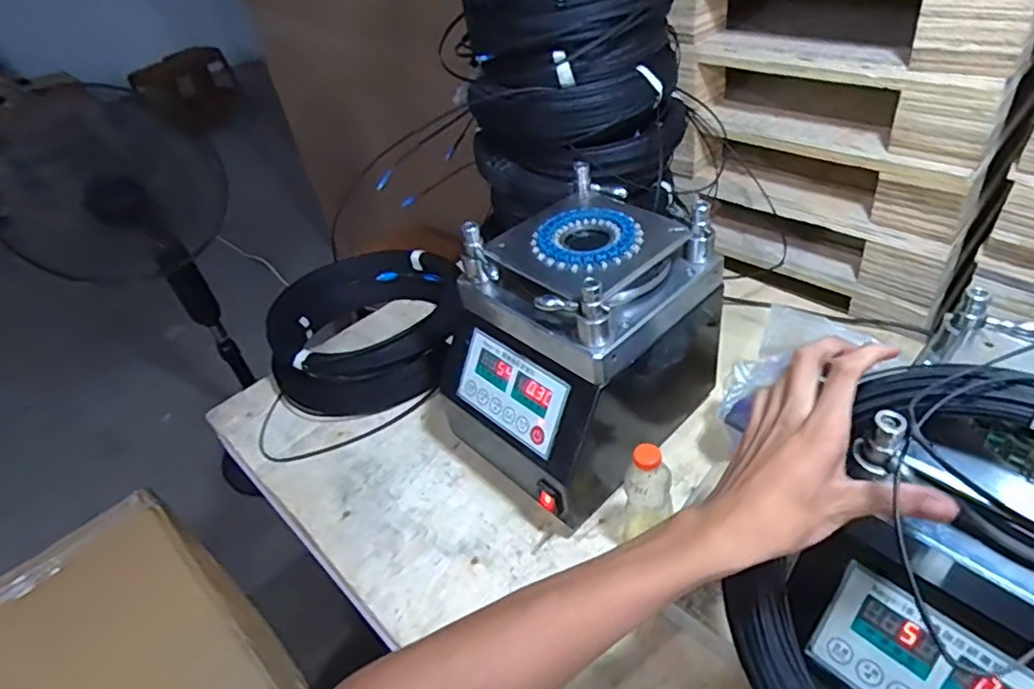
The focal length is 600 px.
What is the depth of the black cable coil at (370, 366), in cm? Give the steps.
Opposite edges: (265, 319), (461, 318)
True span: about 30.4 cm
Apparent span = sqrt((461 - 265)^2 + (319 - 318)^2) = 196 px
Distance = focal length * true span / apparent span = 600 * 30.4 / 196 = 93.1 cm
